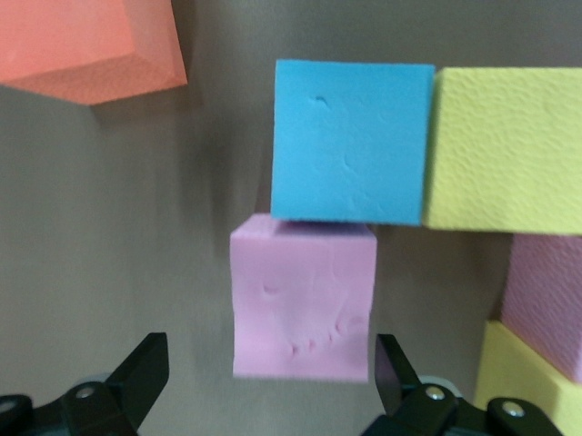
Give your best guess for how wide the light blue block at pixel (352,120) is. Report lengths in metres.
About 0.056 m, judging by the image.
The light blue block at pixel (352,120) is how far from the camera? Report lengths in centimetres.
Approximately 13.0 cm.
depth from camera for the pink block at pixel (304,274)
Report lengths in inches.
5.6 in, roughly.
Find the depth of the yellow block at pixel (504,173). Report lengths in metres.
Close to 0.129 m.
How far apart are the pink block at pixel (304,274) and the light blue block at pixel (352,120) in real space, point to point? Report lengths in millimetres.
Roughly 63 mm.
